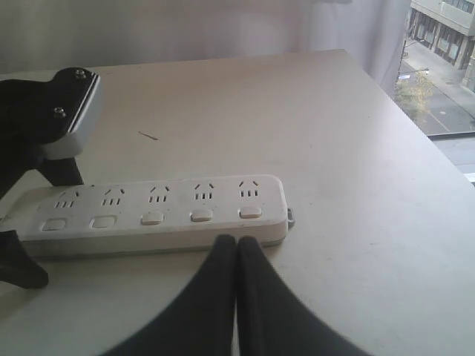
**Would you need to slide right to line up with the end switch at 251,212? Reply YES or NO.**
YES.

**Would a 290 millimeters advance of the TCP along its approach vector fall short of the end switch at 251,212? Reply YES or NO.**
NO.

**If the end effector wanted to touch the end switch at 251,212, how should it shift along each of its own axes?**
14 millimeters right, then 67 millimeters down, then 155 millimeters forward.

